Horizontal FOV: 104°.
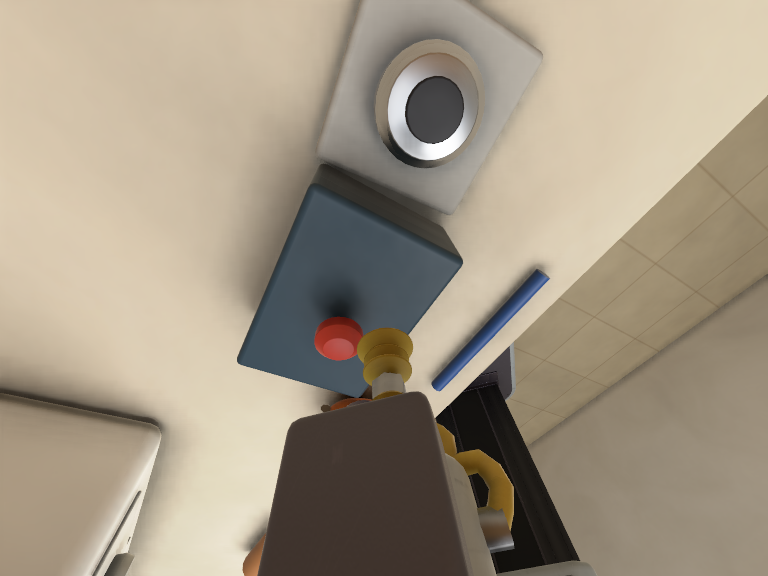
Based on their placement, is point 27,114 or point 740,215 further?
point 740,215

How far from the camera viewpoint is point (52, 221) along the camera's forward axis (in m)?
0.183

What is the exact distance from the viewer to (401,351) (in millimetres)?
123

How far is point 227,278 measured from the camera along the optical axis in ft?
0.700

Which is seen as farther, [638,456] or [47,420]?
[638,456]

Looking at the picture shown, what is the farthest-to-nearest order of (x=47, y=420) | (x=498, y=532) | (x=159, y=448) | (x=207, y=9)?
(x=159, y=448) > (x=47, y=420) > (x=207, y=9) > (x=498, y=532)

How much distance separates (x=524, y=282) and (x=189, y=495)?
0.469 metres

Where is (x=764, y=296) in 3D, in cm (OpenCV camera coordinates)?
(177.6, 4.0, 140.1)

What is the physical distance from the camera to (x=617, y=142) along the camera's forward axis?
18.1 centimetres

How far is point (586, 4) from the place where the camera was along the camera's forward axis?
145 mm

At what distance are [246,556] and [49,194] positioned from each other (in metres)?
0.576

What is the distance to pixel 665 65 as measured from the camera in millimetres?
161

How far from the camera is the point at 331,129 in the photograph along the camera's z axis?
6.14 inches

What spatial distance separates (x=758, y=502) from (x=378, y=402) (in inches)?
81.05

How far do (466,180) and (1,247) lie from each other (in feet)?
0.960

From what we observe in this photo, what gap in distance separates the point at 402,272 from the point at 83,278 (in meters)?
0.220

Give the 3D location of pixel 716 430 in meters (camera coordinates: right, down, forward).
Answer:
(1.523, 0.653, 1.374)

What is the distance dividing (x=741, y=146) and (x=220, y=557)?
1.925 metres

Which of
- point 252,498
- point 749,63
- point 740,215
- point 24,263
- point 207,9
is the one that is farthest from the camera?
point 740,215

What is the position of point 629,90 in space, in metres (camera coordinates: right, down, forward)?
(0.136, -0.109, 0.166)

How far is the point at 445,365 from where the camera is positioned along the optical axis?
28.0 centimetres

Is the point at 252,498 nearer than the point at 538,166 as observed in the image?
No

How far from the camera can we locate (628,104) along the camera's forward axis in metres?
0.170
